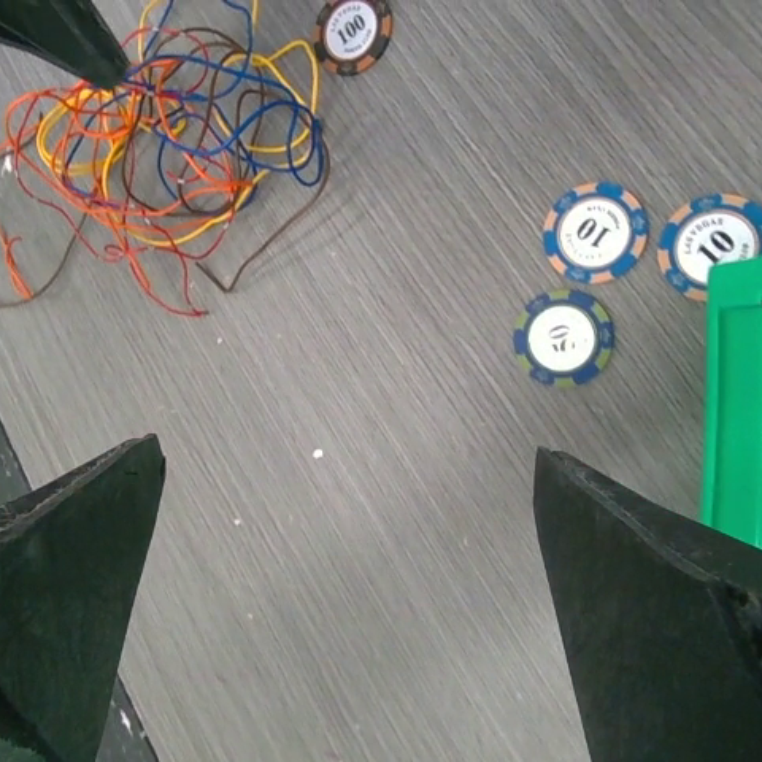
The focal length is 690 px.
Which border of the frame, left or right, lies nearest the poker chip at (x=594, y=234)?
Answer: right
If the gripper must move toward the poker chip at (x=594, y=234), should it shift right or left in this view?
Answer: right
